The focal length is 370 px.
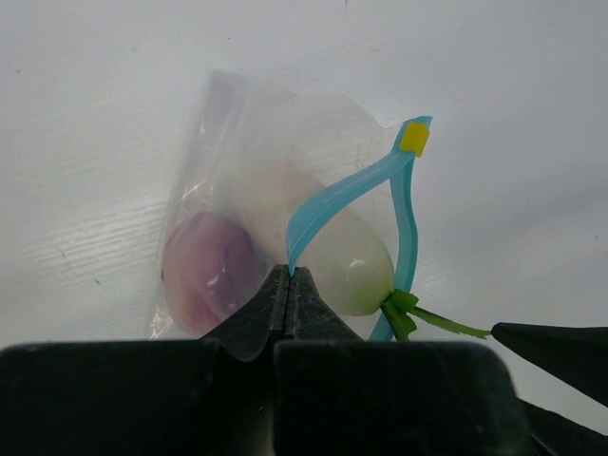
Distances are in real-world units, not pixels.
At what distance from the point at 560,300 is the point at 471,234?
4.40 inches

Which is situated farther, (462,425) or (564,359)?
(564,359)

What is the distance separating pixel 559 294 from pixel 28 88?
0.456 m

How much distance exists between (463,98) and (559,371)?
0.730 feet

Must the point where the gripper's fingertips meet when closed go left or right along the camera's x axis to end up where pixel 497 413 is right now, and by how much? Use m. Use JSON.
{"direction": "right", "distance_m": 0.022}

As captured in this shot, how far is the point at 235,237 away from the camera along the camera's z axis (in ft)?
0.848

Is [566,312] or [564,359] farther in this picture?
[566,312]

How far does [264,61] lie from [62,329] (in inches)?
9.54

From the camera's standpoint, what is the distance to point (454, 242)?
314 millimetres

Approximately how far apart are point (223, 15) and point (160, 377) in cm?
29.7

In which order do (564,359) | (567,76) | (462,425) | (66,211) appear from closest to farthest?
(462,425) < (564,359) < (66,211) < (567,76)

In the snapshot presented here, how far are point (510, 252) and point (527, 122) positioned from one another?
0.377ft

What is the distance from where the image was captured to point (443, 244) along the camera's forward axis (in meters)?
0.312

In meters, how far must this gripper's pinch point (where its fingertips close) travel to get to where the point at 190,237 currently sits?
0.128

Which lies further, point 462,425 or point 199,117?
point 199,117

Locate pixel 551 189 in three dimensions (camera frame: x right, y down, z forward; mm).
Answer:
(219, -39, 330)

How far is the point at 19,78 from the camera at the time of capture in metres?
0.247

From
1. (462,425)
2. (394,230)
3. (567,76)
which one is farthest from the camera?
(567,76)

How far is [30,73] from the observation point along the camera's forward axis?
0.249 metres

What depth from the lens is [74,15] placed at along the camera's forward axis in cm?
25.2

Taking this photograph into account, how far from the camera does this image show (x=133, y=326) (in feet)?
0.881

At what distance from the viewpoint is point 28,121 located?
0.819 feet

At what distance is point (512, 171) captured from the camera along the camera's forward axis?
32.2 cm

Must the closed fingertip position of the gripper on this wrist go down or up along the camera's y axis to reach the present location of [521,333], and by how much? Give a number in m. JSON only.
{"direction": "down", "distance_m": 0.034}

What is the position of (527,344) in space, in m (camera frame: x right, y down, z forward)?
(0.111, 0.056, 0.185)

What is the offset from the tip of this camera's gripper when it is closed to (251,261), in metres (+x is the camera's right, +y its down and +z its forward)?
(-0.032, 0.003, 0.106)

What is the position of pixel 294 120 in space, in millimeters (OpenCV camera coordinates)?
(-10, -86, 283)
